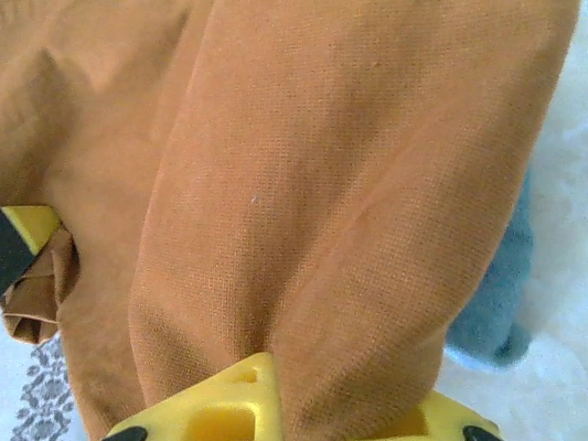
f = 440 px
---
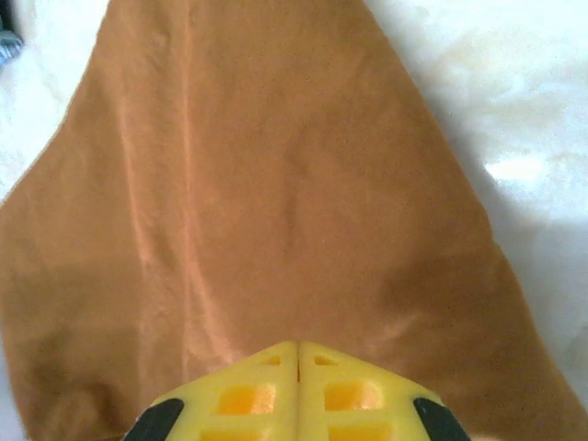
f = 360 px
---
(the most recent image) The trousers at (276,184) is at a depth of 16.7 centimeters.
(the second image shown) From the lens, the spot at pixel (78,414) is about 26.8 centimeters away.
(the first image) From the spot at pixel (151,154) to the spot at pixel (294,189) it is 15.2 centimeters.
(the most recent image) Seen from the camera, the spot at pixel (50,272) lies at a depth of 26.9 centimeters.
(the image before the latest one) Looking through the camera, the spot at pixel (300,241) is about 10.6 centimeters away.
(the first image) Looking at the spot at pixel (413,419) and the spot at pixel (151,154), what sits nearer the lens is the spot at pixel (413,419).
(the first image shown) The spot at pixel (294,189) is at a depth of 10.8 centimeters.
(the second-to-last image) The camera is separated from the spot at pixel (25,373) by 54.9 centimeters.
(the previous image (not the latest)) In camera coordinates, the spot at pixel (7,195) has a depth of 26.7 centimeters.
